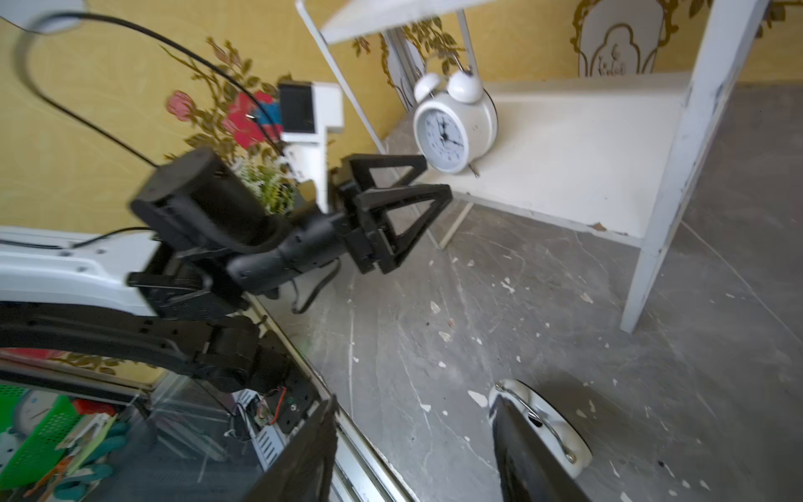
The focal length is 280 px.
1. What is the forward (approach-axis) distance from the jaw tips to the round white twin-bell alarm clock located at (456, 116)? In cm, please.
23.2 centimeters
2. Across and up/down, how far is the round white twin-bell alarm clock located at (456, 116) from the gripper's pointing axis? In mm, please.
41 millimeters to the right, then 76 millimeters up
